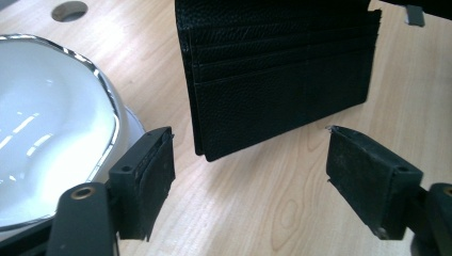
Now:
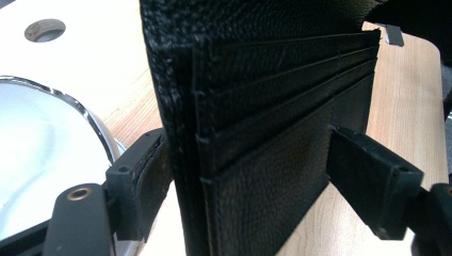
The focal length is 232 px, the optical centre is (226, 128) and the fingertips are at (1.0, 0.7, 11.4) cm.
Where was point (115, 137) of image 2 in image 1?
[127, 105]
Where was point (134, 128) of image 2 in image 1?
[145, 99]
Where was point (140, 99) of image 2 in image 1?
[151, 73]
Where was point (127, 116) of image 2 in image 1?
[139, 88]
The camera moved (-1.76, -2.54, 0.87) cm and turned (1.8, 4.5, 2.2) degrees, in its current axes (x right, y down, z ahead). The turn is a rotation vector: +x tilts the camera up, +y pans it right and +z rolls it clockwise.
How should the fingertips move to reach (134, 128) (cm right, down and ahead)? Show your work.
Same point in image 1: (145, 99)
Lens distortion: small
With the camera's turn undone = (145, 99) rotated by (-1.8, -4.5, -2.2) degrees = (123, 109)
Parallax in y = 109 - 128 = -19 px
Pixels from centre = 109 - 128 = -19 px
Depth = (focal length * move down - pixels from centre * move ahead) / parallax = (232 * (-2.54) - (-19) * 0.87) / (-19) = (-589.28 - (-16.53)) / (-19) = -572.75 / (-19) = 30.1 cm
Right of the camera = (x - centre x) * depth / focal length = (134 - 226) * 30.1 / 232 = -11.9 cm
Down from the camera = (y - centre y) * depth / focal length = (128 - 128) * 30.1 / 232 = 0.0 cm
From the fingertips = (right, down, depth) - fingertips = (-11.9, 0.0, 30.1) - (1.0, 0.7, 11.4) = (-12.9, -0.7, 18.7) cm
Between the fingers? no
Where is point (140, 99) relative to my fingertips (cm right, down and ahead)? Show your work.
Same point in image 1: (151, 73)
Lens distortion: small
With the camera's turn undone = (151, 73) rotated by (-1.8, -4.5, -2.2) degrees = (129, 82)
Parallax in y = 82 - 99 = -17 px
Pixels from centre = 82 - 128 = -46 px
Depth = (focal length * move down - pixels from centre * move ahead) / parallax = (232 * (-2.54) - (-46) * 0.87) / (-17) = (-589.28 - (-40.02)) / (-17) = -549.26 / (-17) = 32.3 cm
Right of the camera = (x - centre x) * depth / focal length = (140 - 226) * 32.3 / 232 = -12.0 cm
Down from the camera = (y - centre y) * depth / focal length = (99 - 128) * 32.3 / 232 = -4.0 cm
From the fingertips = (right, down, depth) - fingertips = (-12.0, -4.0, 32.3) - (1.0, 0.7, 11.4) = (-13.0, -4.7, 20.9) cm
Between the fingers? no
